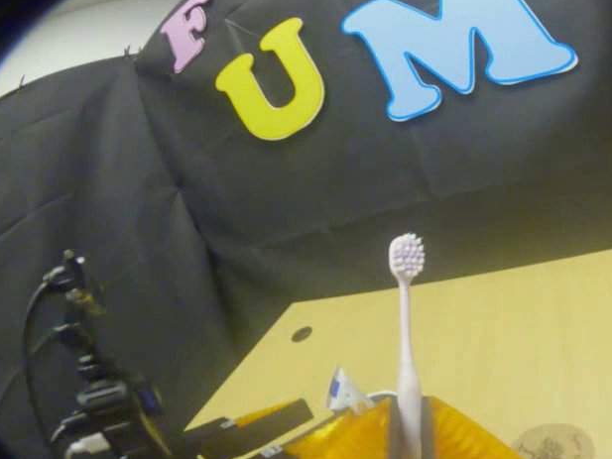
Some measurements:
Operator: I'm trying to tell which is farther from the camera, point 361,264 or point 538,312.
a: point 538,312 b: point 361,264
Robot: b
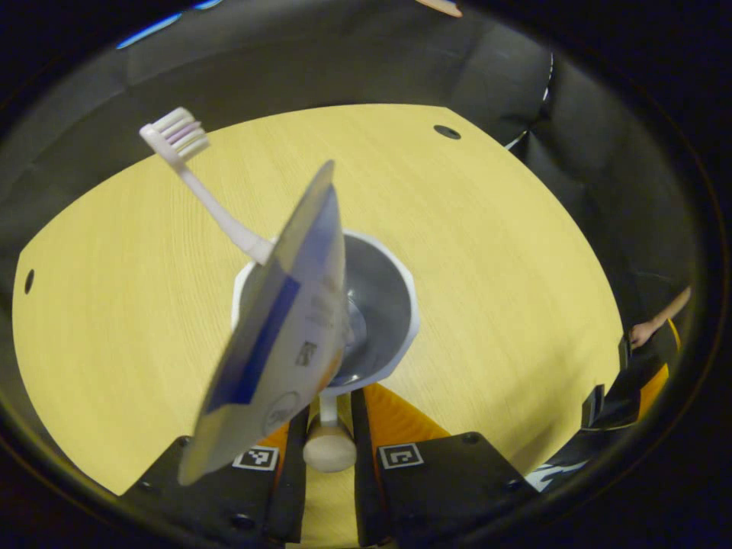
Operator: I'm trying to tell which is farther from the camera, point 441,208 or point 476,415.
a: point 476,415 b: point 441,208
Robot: b
